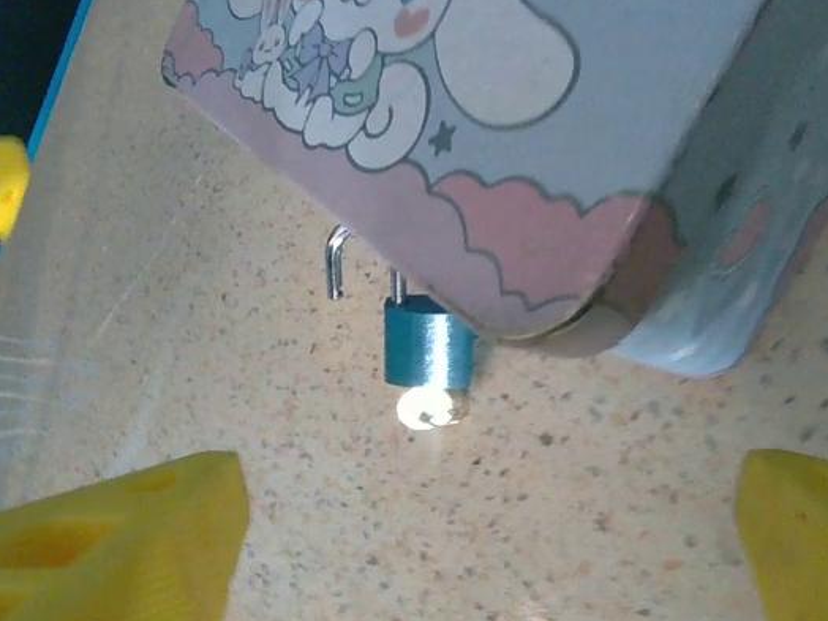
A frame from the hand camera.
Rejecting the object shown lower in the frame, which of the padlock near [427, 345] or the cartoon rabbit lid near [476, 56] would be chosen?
The cartoon rabbit lid

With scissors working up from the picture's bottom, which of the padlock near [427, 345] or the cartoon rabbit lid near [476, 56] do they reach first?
The padlock

